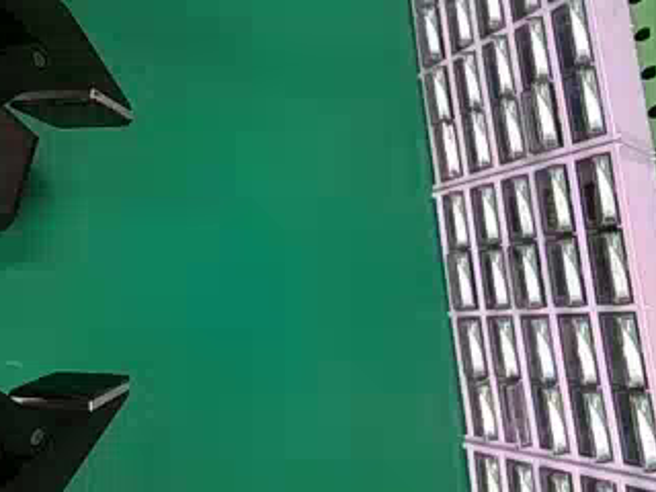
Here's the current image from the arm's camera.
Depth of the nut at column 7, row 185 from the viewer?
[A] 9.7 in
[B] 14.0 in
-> A
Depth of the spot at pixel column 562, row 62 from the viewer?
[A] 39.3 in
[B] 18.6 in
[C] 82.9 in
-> B
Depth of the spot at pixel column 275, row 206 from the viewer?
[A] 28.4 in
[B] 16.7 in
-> B
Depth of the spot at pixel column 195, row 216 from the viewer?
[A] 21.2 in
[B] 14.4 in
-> B
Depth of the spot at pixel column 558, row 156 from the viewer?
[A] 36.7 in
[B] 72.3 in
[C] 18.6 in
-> C
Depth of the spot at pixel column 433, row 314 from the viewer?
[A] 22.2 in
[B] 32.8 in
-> A
